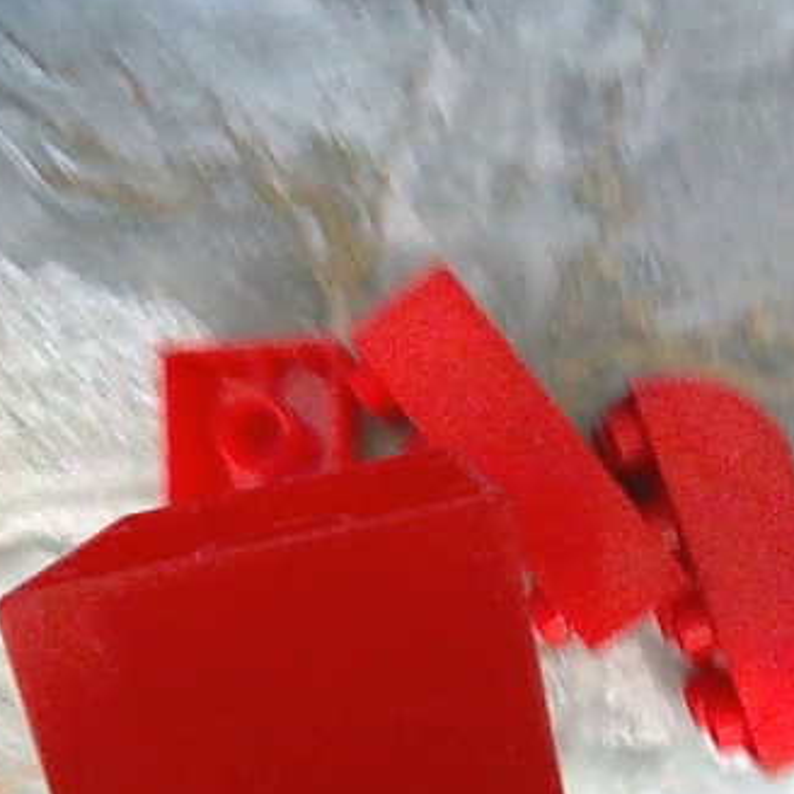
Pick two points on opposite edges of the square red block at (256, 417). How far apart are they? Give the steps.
Real size: about 3.3 cm
Edge pixels: (165, 424), (356, 410)
Size in the image = sqrt((356 - 165)^2 + (424 - 410)^2) = 192 px
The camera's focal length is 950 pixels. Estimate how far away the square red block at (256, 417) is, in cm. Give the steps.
Depth = focal length * real size / size in the image = 950 * 3.3 / 192 = 16.3 cm
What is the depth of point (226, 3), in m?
0.183
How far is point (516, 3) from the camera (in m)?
0.175
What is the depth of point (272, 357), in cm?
16.2
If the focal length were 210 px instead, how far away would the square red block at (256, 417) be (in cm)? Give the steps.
Depth = focal length * real size / size in the image = 210 * 3.3 / 192 = 3.6 cm
